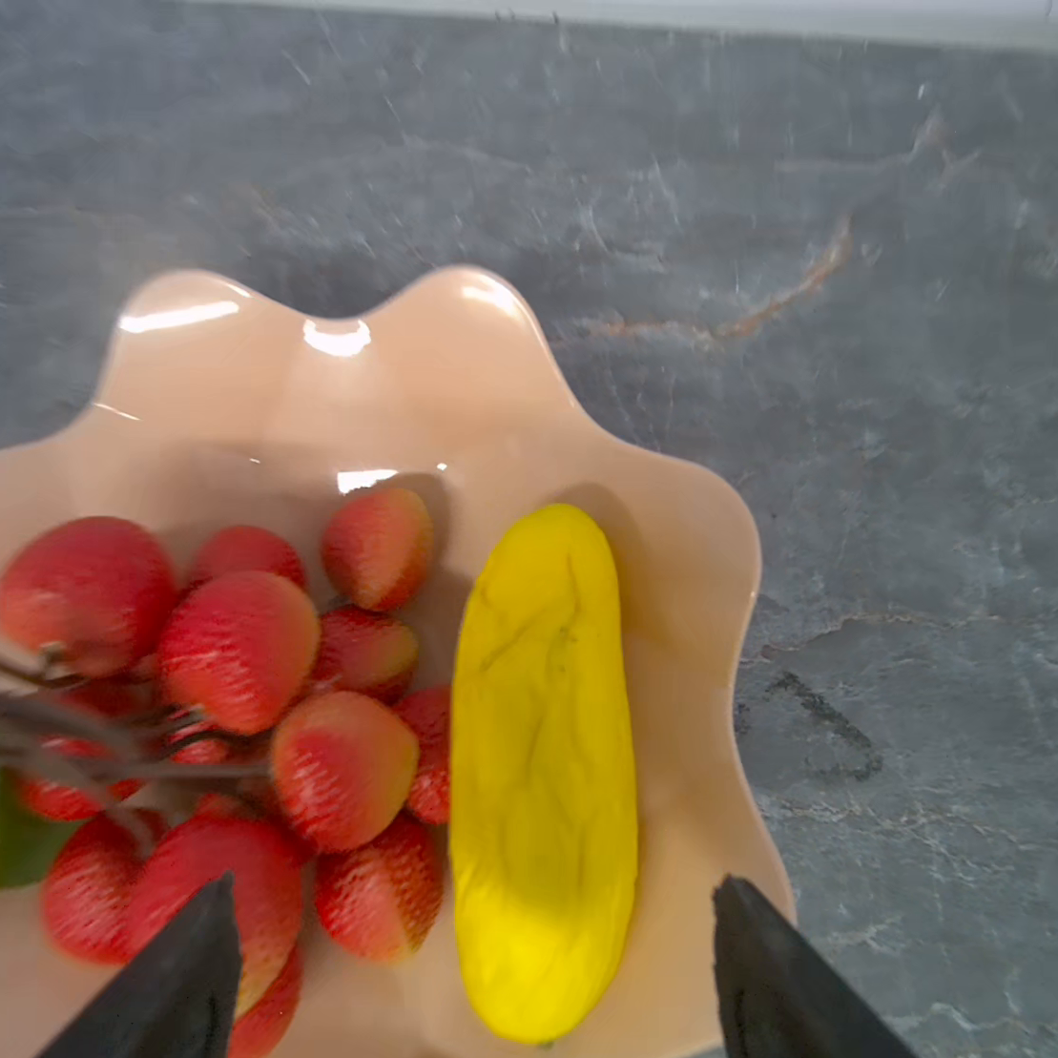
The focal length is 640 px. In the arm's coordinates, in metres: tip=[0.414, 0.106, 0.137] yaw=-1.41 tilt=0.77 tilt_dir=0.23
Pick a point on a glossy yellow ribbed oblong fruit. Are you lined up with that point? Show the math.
Glossy yellow ribbed oblong fruit: pixel (539, 772)
Spot straight below the gripper: (480, 864)
Gap right in the picture: about 0.014 m
Gap up in the picture: about 0.019 m
Picture right, in the arm's axes = (cos(yaw), sin(yaw)) = (cos(-1.41), sin(-1.41)) = (0.160, -0.987)
Picture up, in the arm's axes = (-sin(yaw), cos(yaw)) = (0.987, 0.160)
Move = gap right * picture right + gap up * picture up = 0.014 * (0.160, -0.987) + 0.019 * (0.987, 0.160) = (0.021, -0.011) m
Target = tip + move = (0.414, 0.106) + (0.021, -0.011) = (0.435, 0.095) m
Length of the move = sqrt(0.021^2 + (-0.011)^2) = 0.024 m
Lined up (within 0.02 m)? 0.024 >= 0.02, so no
